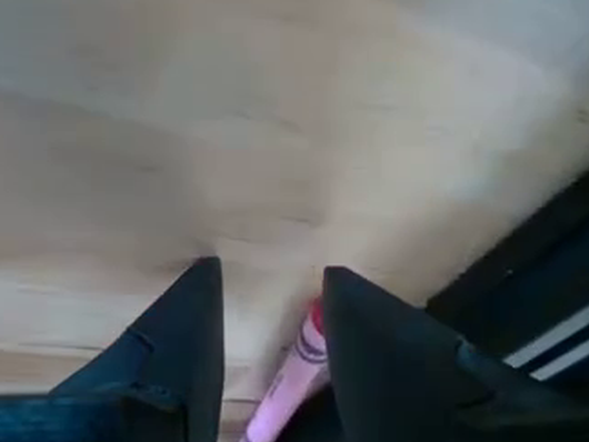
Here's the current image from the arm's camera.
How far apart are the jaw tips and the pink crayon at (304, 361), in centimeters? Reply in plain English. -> From the end effector fingertips to the pink crayon at (304, 361) it is 3.3 centimeters.
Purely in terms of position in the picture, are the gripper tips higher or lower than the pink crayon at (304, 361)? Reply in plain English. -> The gripper tips are higher in the picture.
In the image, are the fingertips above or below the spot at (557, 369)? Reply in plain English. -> In the image, the fingertips are above the spot at (557, 369).
